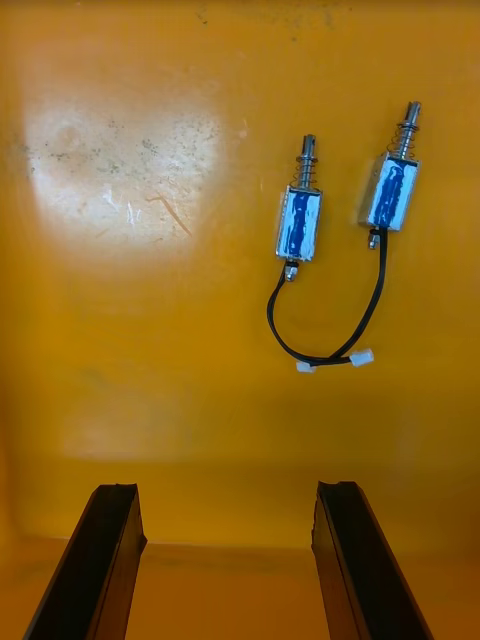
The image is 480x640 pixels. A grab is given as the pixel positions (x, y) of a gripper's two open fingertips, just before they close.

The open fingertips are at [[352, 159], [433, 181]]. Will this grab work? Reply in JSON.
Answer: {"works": true}

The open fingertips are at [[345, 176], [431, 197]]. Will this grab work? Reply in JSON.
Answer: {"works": true}

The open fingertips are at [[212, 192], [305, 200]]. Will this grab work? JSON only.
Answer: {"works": false, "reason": "finger_hits_object"}

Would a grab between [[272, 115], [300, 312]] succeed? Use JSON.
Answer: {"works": true}

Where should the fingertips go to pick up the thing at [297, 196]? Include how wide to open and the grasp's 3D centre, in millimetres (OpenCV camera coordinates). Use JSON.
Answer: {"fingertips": [[257, 202], [342, 216]], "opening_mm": 38, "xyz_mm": [31, -45, 174]}

